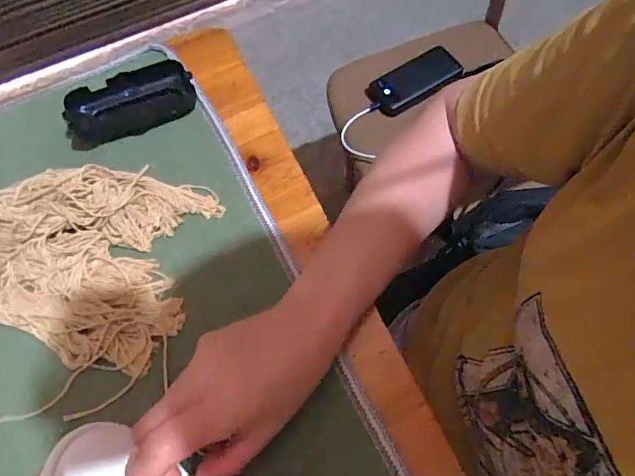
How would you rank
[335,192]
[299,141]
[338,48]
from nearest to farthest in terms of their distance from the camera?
[335,192], [299,141], [338,48]

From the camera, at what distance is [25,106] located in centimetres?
46.0

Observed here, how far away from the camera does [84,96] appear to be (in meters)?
0.416

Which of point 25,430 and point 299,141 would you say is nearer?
point 25,430

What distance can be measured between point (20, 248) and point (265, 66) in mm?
1285

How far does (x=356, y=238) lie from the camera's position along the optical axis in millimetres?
334

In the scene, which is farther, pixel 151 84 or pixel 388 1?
pixel 388 1

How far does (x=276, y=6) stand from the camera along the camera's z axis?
155.5cm

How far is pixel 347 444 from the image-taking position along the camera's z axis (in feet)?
1.001

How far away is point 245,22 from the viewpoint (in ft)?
5.016

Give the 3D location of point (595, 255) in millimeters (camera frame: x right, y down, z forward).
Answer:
(149, 9, 247)

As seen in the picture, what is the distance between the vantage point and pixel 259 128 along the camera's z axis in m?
0.429

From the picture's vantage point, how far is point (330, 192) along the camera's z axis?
1152 millimetres

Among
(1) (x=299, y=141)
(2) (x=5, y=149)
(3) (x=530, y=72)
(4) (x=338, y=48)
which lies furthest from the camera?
(4) (x=338, y=48)

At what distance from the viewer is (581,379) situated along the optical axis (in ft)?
0.792

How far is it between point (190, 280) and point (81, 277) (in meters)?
0.082

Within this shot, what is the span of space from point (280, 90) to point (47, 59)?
0.747 metres

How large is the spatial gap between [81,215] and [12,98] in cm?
140.6

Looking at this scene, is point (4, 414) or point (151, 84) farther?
point (151, 84)

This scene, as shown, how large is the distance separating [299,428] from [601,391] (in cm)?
18.0

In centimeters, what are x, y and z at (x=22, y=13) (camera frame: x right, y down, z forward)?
(-85.0, -64.7, 132.4)

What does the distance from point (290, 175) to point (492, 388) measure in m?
0.233

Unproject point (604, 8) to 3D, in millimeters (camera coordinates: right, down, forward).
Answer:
(155, -124, 248)
